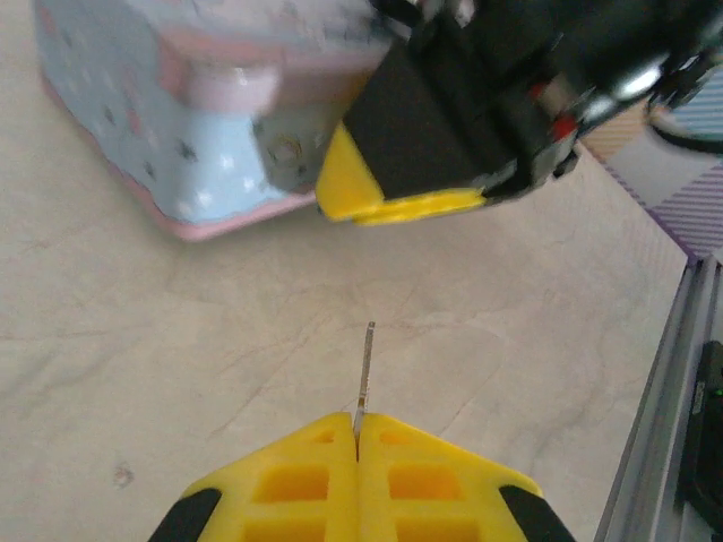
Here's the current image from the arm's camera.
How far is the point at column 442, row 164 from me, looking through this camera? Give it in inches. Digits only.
6.1
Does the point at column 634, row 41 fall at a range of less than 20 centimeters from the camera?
Yes
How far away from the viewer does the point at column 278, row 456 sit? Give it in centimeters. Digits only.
7.3
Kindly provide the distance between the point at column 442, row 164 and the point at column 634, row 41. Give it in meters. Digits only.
0.068
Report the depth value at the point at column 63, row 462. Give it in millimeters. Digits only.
136
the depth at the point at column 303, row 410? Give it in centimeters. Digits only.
18.5
